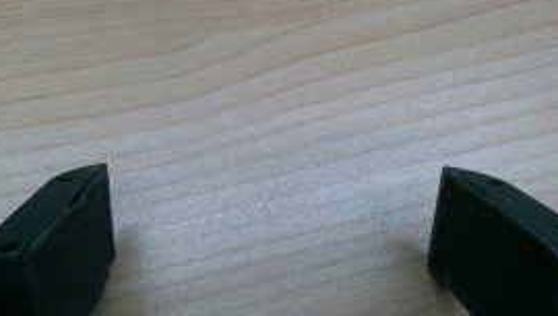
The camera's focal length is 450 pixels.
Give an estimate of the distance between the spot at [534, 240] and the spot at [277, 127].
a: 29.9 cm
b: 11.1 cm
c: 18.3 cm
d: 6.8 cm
d
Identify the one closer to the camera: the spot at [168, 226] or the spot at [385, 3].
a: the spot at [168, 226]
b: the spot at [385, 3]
a
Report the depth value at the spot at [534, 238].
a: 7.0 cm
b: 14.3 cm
a
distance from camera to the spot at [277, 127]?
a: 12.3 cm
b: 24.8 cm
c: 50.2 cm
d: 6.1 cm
a
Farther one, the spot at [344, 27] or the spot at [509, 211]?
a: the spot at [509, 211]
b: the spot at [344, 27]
b
